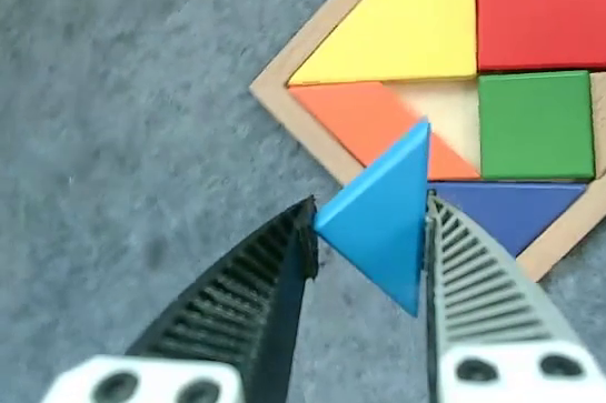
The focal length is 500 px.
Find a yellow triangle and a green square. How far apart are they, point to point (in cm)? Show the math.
Yellow triangle: pixel (413, 7), depth ~ 17.4 cm
Green square: pixel (535, 124), depth ~ 16.3 cm
Gap across the image ~ 5.6 cm
Depth gap = 17.4 - 16.3 = 1.1 cm
Straight-line distance = sqrt(gap across the image**2 + depth gap**2) = sqrt(5.6**2 + 1.1**2) = 5.7 cm
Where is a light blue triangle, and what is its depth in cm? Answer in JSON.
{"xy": [378, 220], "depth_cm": 11.5}
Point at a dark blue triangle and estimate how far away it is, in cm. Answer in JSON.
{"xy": [513, 209], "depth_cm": 16.3}
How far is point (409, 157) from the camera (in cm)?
11.3
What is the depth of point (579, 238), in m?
0.160
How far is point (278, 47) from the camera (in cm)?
19.4
